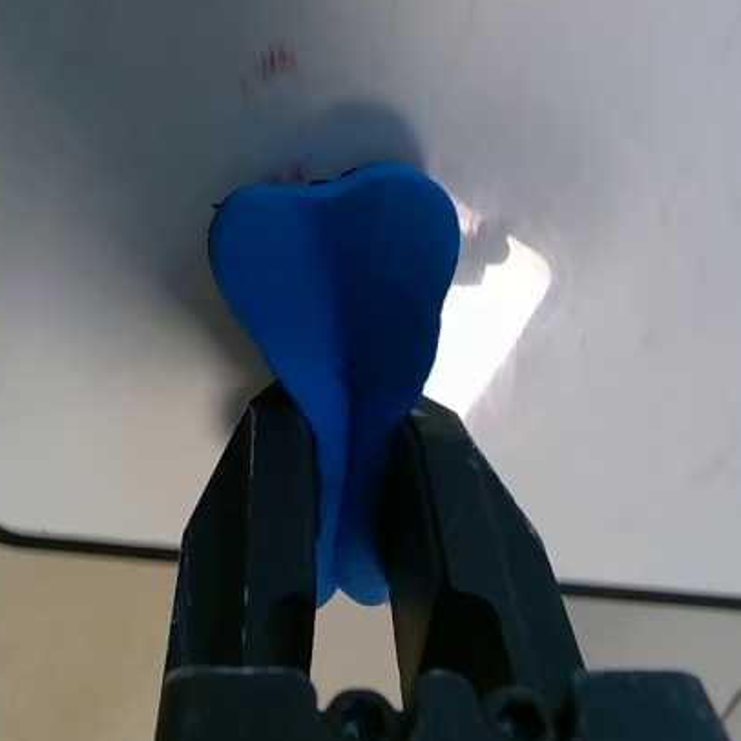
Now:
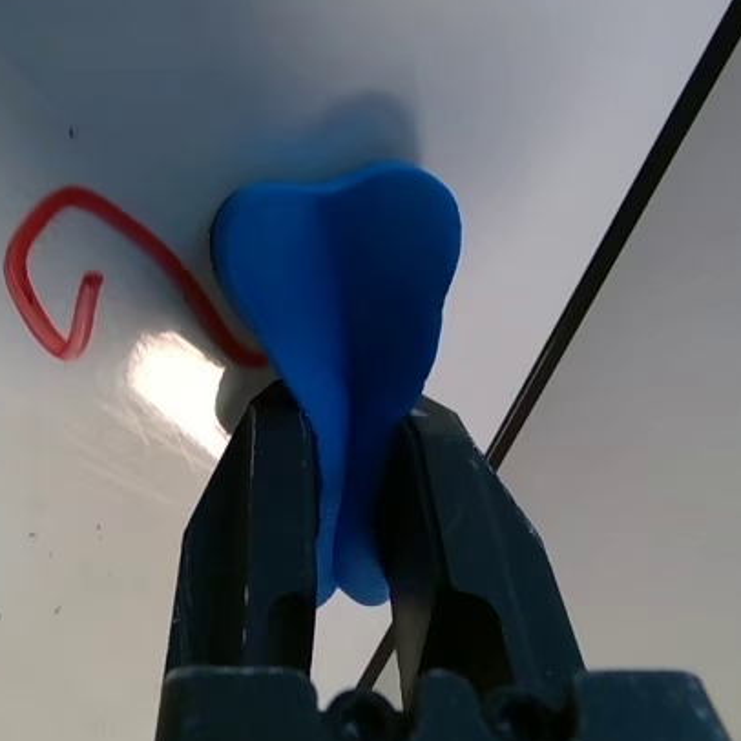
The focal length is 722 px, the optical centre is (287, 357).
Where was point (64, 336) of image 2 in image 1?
moved
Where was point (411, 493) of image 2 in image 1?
on the gripper
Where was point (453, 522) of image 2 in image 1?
on the gripper
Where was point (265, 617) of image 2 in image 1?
on the gripper
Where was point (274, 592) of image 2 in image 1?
on the gripper
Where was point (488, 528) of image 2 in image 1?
on the gripper
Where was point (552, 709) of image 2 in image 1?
on the gripper
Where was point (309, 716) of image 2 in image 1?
on the gripper
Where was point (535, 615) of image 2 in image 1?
on the gripper
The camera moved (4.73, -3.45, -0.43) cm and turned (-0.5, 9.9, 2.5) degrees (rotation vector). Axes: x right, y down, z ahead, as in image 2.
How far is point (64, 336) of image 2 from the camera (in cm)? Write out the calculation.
Same point in image 1: it moved, so can't triangulate
Estimated depth ~ 12.3 cm
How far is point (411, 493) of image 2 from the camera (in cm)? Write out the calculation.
Same point in image 1: it moves with the camera, so can't triangulate
Estimated depth ~ 9.5 cm
